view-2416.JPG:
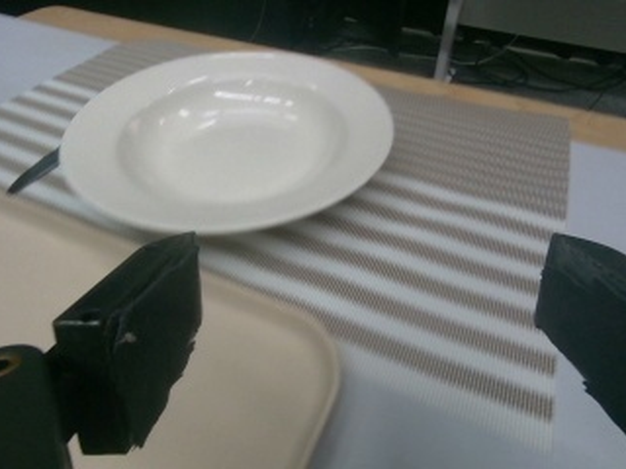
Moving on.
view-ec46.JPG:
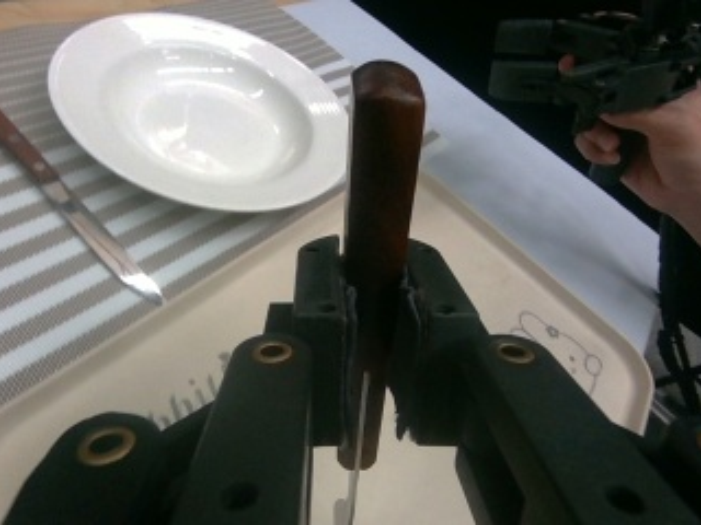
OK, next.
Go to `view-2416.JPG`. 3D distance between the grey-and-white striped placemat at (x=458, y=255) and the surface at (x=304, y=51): 1746 mm
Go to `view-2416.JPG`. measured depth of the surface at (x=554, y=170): 300 mm
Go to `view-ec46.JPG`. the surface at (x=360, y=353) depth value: 97 mm
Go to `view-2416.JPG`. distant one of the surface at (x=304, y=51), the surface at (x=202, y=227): the surface at (x=304, y=51)
